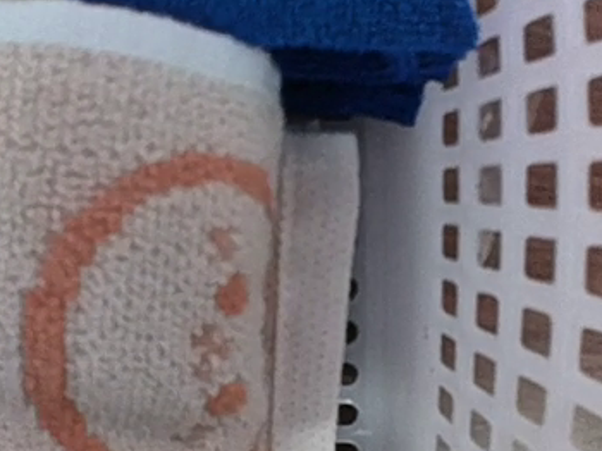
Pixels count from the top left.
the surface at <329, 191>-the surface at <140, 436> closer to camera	The surface at <140, 436>
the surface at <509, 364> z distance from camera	8.3 centimetres
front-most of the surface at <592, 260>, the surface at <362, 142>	The surface at <592, 260>
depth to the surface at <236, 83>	6.7 centimetres
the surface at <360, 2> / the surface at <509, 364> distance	5.7 centimetres
